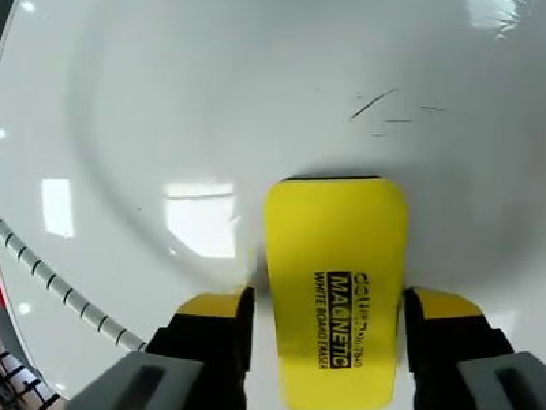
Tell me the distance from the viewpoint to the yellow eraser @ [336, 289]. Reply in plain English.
The depth is 9.6 centimetres.
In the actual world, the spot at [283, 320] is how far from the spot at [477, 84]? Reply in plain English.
approx 13.4 centimetres
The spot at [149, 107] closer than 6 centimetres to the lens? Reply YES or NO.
NO
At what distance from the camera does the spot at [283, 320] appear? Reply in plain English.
The spot at [283, 320] sits about 10.2 centimetres away.
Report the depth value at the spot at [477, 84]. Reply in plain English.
About 10.0 centimetres.
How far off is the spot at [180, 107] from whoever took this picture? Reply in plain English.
Close to 12.6 centimetres.
